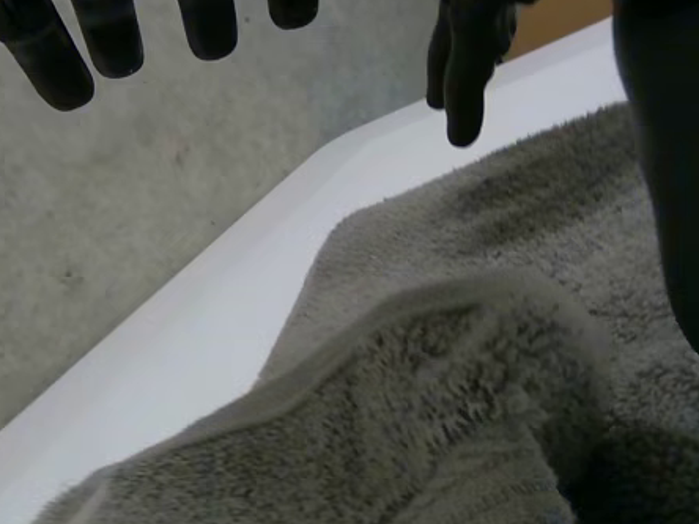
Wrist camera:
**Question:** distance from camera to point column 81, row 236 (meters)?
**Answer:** about 0.651 meters

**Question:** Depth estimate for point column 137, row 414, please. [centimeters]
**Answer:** about 40.5 centimeters

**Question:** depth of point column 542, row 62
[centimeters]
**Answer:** about 60.5 centimeters

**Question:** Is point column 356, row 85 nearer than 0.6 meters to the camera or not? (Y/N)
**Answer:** N

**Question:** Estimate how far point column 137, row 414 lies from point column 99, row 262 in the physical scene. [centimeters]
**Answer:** about 30.7 centimeters

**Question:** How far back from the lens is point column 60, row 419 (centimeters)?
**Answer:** about 48.9 centimeters

